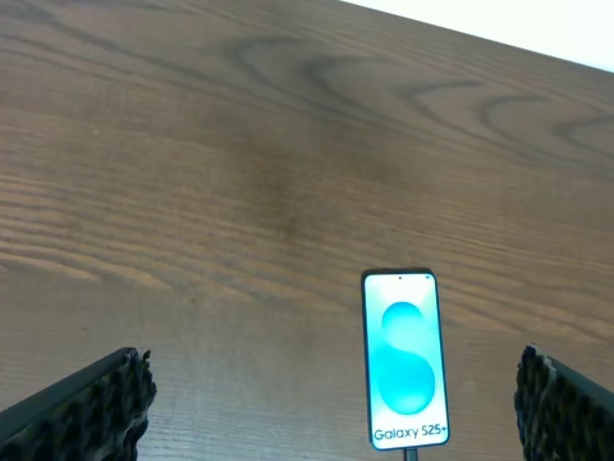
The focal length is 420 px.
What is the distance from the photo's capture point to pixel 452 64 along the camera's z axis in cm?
47.7

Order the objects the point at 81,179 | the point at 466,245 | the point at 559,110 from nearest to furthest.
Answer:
the point at 81,179 → the point at 466,245 → the point at 559,110

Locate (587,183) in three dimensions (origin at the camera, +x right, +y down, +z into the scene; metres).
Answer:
(0.333, -0.055, 0.466)

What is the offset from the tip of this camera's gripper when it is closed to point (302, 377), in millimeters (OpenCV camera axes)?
(-10, 97, 278)

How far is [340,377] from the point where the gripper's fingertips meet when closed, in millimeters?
301

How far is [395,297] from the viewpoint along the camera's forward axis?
1.293 feet

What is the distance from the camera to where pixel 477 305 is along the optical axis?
0.41 metres

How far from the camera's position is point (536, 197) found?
45.1 centimetres

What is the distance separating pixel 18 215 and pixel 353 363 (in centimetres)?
32.1

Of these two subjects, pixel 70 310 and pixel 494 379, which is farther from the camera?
pixel 494 379

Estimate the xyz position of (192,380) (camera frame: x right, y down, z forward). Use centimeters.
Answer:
(-9.7, 12.8, 36.1)

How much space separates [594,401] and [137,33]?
0.48 metres

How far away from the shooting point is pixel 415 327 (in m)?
0.39

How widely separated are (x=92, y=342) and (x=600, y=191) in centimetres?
55.5

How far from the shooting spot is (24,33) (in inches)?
16.32

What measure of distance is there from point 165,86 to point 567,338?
487mm

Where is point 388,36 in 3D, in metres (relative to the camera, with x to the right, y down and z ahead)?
(0.094, -0.224, 0.473)

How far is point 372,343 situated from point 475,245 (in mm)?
153

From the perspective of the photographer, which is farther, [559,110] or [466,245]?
[559,110]

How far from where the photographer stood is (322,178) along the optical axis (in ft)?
1.38

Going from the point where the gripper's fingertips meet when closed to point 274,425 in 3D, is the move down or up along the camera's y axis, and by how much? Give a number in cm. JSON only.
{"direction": "down", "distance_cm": 13.5}

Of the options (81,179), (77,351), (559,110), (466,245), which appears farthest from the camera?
(559,110)

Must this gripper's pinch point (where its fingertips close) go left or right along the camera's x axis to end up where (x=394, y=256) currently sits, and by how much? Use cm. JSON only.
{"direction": "right", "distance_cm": 8.2}

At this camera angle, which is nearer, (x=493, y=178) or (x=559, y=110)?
(x=493, y=178)

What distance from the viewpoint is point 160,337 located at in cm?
36.6

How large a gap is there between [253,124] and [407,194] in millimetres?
172

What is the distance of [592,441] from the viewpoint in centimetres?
7.1
